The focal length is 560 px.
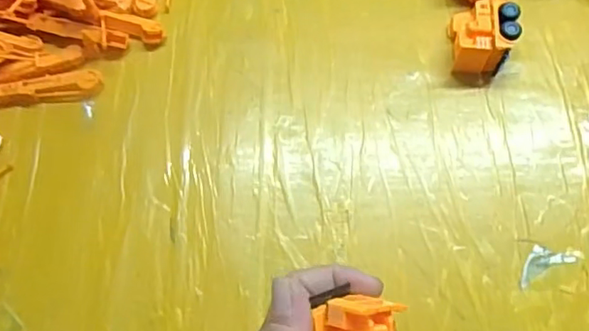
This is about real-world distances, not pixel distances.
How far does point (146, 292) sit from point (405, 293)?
171 millimetres

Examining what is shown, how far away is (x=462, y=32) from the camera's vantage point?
42.4 centimetres

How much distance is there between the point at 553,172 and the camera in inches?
15.81

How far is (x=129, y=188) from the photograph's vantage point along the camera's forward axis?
0.40 metres

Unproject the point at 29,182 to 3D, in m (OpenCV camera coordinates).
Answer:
(-0.195, 0.012, 0.404)

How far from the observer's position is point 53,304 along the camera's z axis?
0.37 metres

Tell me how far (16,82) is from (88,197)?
4.30 inches

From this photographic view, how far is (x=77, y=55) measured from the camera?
43.6 centimetres

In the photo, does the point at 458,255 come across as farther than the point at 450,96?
No

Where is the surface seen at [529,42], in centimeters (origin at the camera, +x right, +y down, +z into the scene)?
(18.7, -9.8, 44.4)

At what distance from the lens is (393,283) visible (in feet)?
1.23

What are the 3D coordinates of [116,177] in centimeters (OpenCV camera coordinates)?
(-13.1, 0.8, 40.5)

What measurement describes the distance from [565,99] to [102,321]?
368 millimetres

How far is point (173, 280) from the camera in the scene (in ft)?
1.23

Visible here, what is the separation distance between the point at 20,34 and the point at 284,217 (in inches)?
10.20

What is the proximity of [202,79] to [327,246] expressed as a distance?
16.5cm

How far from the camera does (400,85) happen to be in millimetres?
431

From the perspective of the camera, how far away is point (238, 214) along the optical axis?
1.289 ft

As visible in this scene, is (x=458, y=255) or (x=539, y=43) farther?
(x=539, y=43)

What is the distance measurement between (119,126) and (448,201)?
0.25m
